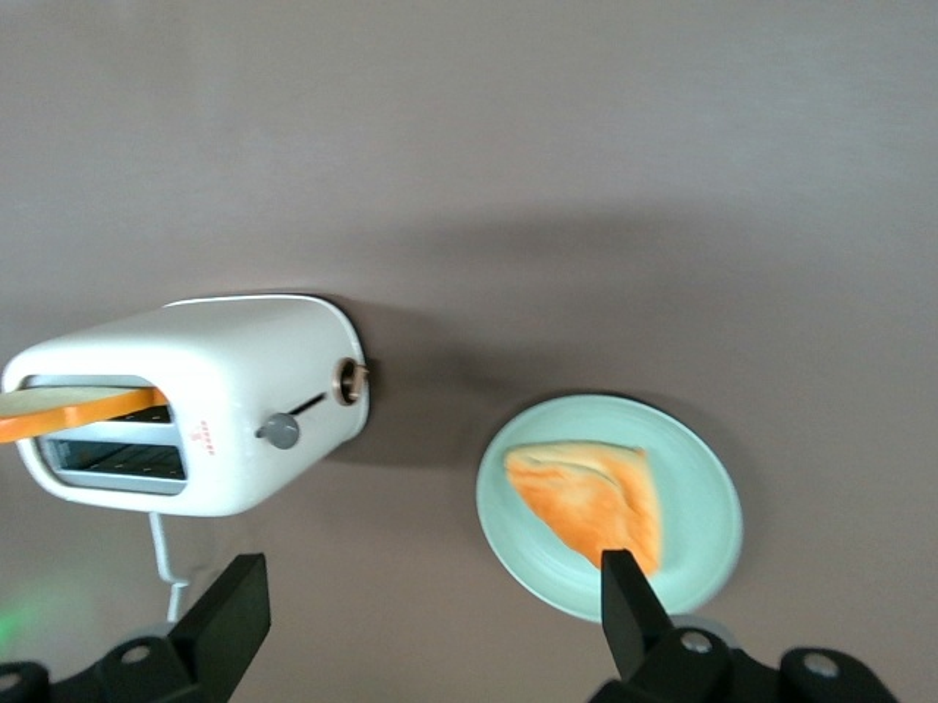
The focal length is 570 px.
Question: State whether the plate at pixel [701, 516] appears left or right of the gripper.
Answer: Right, as far as I can tell.

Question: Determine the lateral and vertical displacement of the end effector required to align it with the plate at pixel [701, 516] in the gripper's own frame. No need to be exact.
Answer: Go 18 cm right and 11 cm down.

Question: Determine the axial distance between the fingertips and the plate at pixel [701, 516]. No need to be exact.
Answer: Something like 26 cm.

